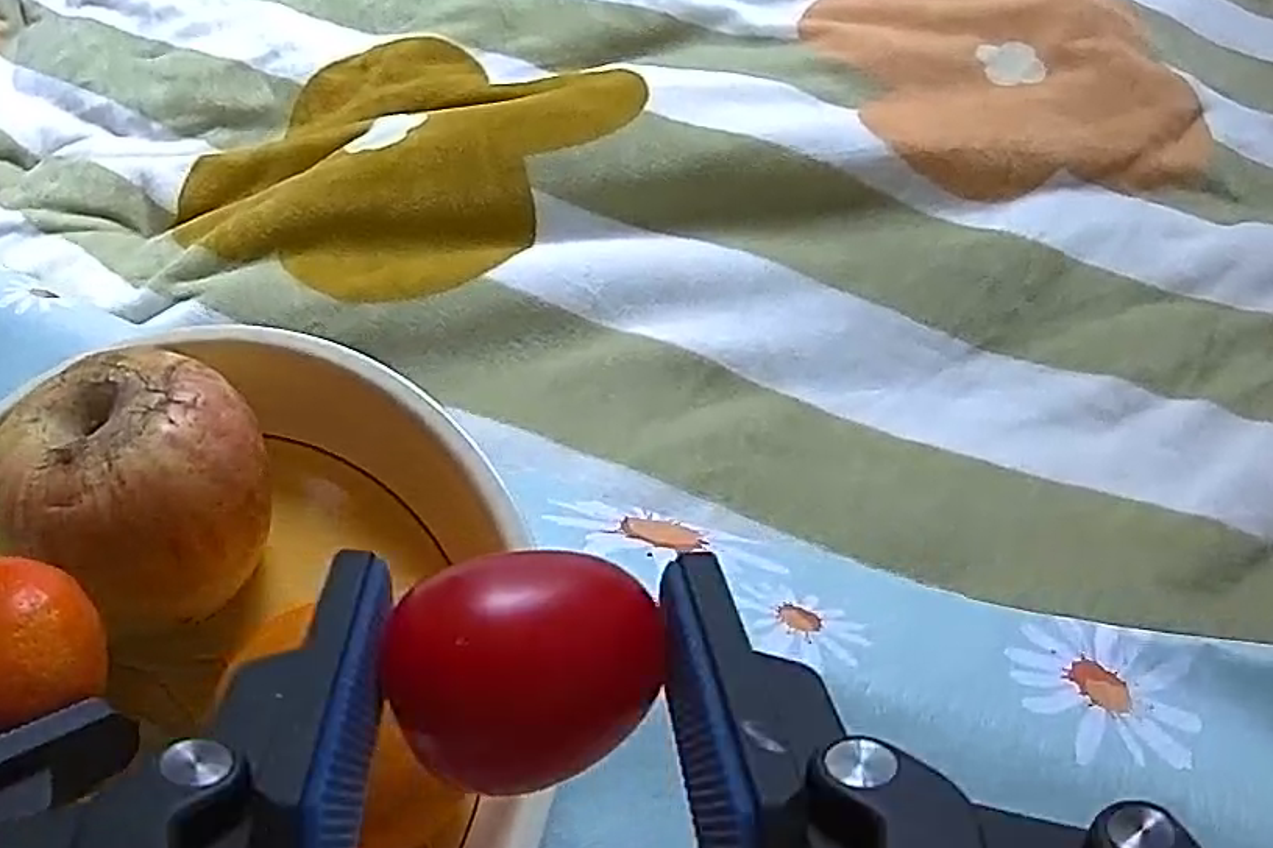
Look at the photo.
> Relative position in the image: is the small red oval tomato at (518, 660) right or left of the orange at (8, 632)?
right
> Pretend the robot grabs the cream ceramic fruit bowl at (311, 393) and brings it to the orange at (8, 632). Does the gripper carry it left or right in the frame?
left
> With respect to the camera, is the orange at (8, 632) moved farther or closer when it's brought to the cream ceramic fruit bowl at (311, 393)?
farther
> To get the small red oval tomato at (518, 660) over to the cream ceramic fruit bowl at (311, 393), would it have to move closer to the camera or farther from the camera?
farther
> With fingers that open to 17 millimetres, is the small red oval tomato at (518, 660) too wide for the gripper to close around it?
Yes
